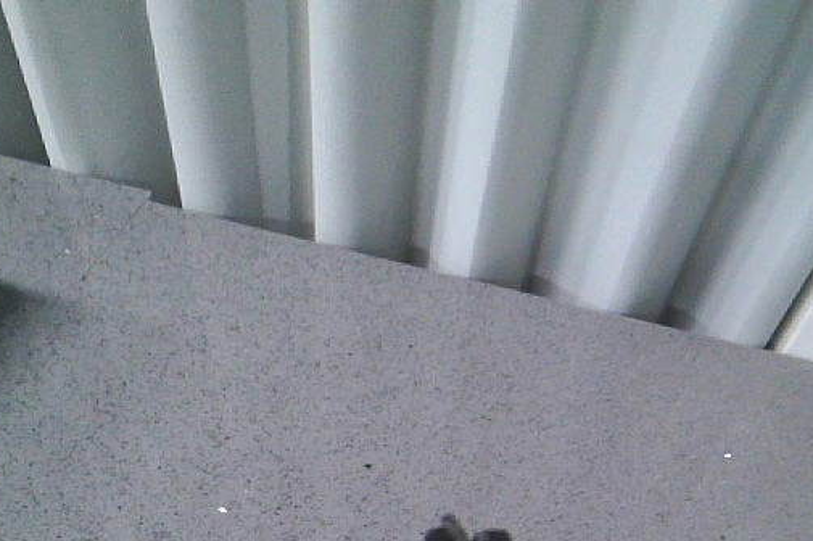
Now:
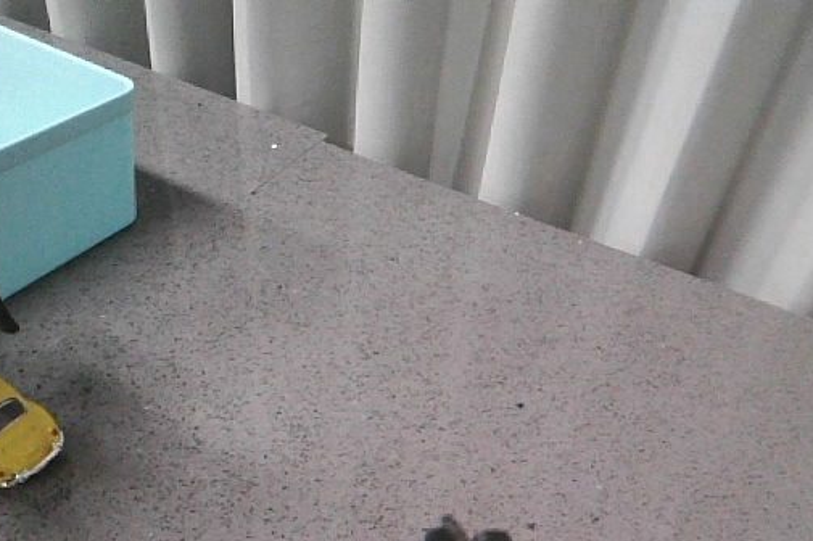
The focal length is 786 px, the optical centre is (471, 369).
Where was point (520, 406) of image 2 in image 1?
[368, 467]
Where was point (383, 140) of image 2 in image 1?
[209, 189]
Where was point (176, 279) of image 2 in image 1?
[20, 395]
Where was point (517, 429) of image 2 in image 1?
[367, 491]
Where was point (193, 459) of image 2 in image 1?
out of view
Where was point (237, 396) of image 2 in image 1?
[98, 514]
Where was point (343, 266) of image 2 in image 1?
[185, 347]
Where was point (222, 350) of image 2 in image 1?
[77, 466]
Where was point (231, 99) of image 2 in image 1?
[44, 166]
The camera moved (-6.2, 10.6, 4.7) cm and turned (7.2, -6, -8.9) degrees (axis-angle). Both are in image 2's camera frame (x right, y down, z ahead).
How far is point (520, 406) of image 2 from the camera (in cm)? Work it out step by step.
Same point in image 1: (368, 467)
Lens distortion: small
Corrected for the turn = (368, 467) rotated by (-7.2, 6, 8.9) degrees = (427, 557)
Shift in y = 557 − 406 = 151 px
Pixels from centre = 557 − 369 = 188 px
Depth = (focal length × move down − pixels from centre × move ahead) / shift = (786 × 10.6 − 188 × 4.7) / 151 = (8331.6 − 883.6) / 151 = 7448 / 151 = 49.3 cm
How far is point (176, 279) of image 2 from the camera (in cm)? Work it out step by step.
Same point in image 1: (20, 395)
Lens distortion: small
Corrected for the turn = (20, 395) rotated by (-7.2, 6, 8.9) degrees = (115, 429)
Shift in y = 429 − 279 = 150 px
Pixels from centre = 429 − 369 = 60 px
Depth = (focal length × move down − pixels from centre × move ahead) / shift = (786 × 10.6 − 60 × 4.7) / 150 = (8331.6 − 282) / 150 = 8049.6 / 150 = 53.7 cm
